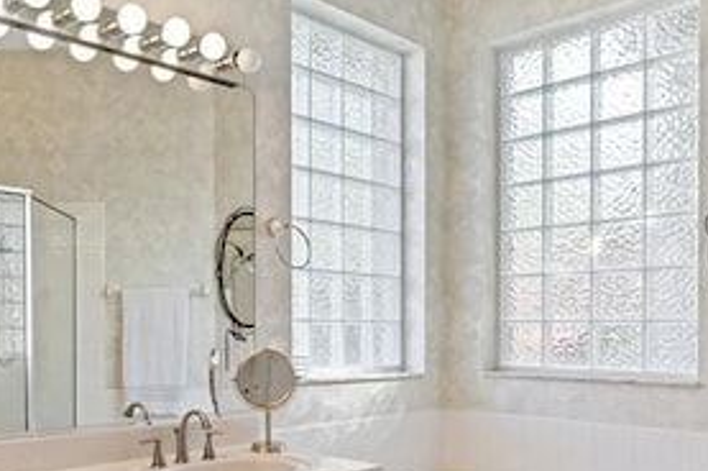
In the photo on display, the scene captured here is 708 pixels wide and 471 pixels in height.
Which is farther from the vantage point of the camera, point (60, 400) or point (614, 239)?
point (614, 239)

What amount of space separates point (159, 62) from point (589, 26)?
1.88 m

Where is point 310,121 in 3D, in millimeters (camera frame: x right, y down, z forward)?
(-195, -451, 3188)

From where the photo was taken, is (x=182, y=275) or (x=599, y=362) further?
(x=599, y=362)

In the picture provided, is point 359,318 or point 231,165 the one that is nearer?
point 231,165

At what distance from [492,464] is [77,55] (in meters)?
2.36

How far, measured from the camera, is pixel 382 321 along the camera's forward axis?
11.1ft

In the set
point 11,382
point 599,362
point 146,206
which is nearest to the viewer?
point 11,382

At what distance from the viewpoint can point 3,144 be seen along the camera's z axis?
199 centimetres

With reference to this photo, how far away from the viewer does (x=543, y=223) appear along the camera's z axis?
3471 millimetres

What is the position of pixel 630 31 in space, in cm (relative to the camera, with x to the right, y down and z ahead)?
(105, -78, 335)

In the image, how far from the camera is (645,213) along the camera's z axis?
3200 millimetres

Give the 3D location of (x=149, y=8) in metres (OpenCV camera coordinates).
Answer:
(-0.66, -0.71, 2.44)

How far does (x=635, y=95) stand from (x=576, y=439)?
1.37 meters

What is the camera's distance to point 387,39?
3.45 m

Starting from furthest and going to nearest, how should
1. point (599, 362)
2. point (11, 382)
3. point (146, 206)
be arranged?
point (599, 362)
point (146, 206)
point (11, 382)

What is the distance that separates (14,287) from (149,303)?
46 cm

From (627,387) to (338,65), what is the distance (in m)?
1.74

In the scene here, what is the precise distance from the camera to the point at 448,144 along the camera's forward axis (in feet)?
11.9

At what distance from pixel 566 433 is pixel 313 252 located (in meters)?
1.26

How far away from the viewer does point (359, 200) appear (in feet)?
11.0

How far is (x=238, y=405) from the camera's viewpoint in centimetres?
252

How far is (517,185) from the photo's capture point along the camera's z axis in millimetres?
3561
